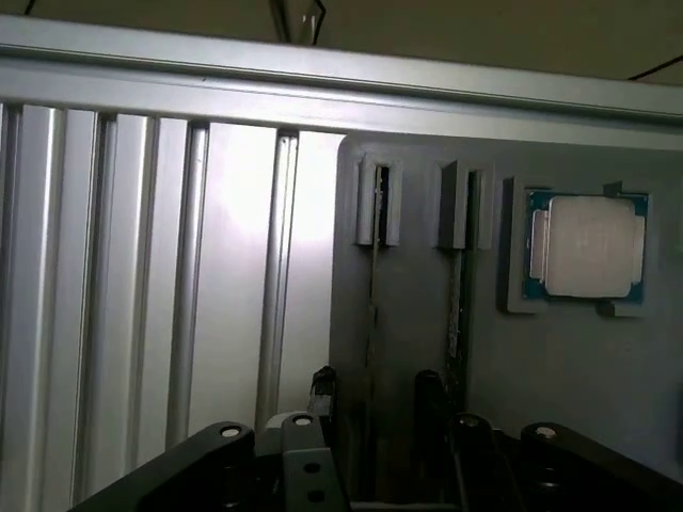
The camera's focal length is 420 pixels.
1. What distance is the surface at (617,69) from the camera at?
1048 mm
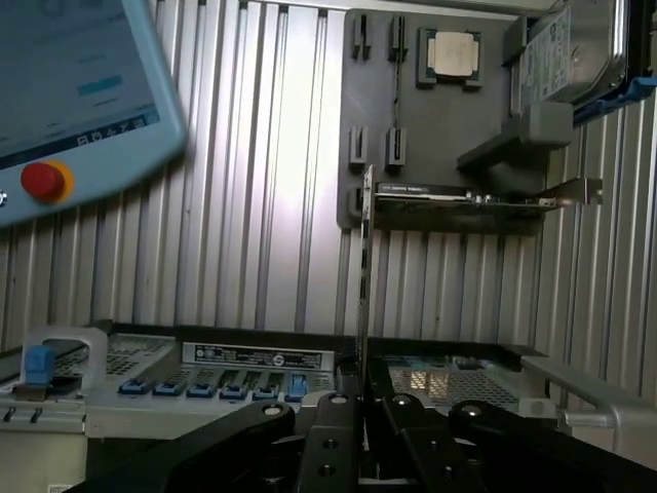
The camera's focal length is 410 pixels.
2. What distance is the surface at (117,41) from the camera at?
350 mm
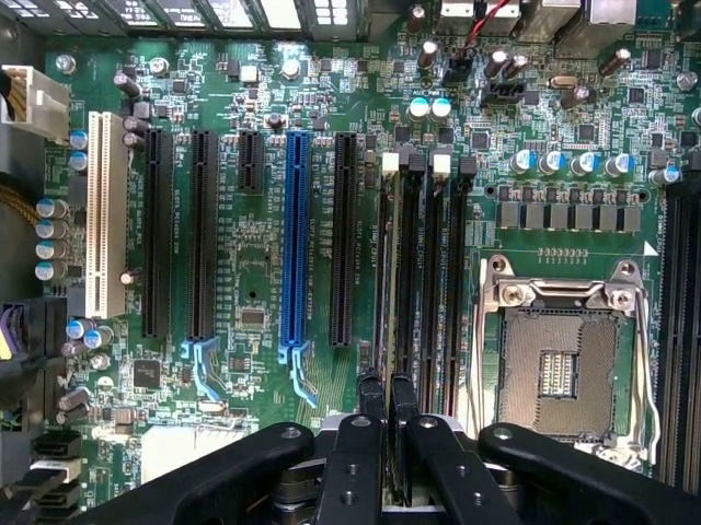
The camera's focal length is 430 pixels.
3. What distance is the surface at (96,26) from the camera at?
181 mm
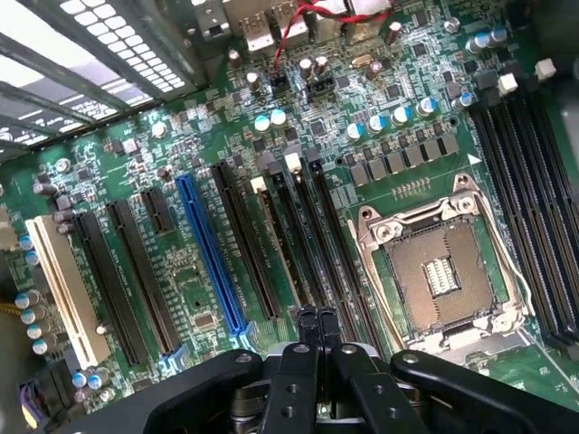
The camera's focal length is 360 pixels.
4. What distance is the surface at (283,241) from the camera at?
197 mm
